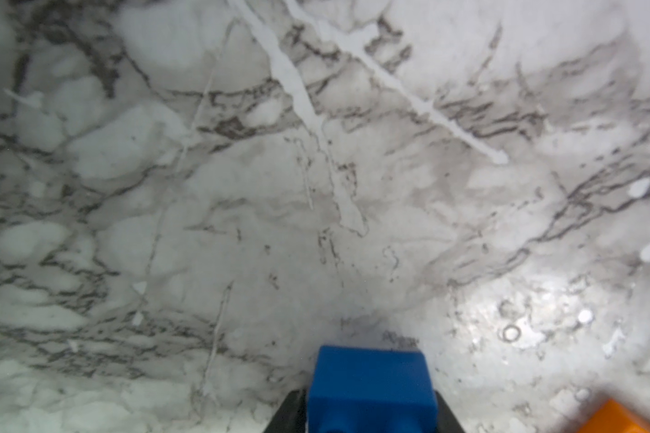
[request] How far the fingers are from the blue brick at (x=372, y=427)? Tell me briefly.
[reply] 2.6 centimetres in a straight line.
